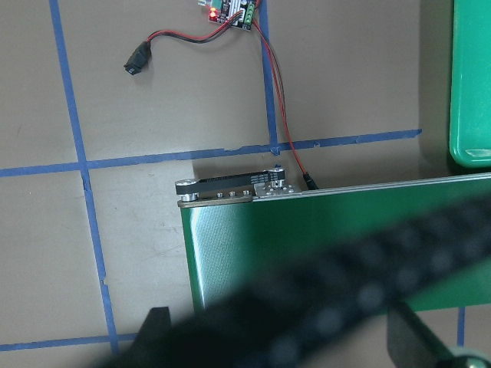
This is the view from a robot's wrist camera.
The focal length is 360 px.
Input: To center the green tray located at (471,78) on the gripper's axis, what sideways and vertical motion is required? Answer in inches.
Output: Move the gripper 10.1in to the right and 6.1in up.
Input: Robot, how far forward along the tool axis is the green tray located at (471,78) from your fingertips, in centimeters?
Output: 29.1cm in the pointing direction.
